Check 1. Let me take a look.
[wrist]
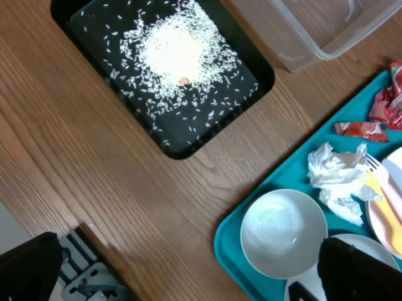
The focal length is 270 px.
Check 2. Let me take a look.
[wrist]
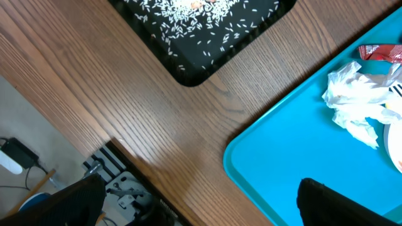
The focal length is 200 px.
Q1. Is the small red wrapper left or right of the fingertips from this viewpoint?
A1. Right

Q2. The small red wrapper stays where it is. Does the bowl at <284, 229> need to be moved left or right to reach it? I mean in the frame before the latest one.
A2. Right

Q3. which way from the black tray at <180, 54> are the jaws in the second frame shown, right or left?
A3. Right

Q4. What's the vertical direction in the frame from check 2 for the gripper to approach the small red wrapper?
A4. Up

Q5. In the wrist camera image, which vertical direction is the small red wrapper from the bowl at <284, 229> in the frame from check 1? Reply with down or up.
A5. Up

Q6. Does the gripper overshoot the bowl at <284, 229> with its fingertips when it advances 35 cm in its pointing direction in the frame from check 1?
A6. Yes

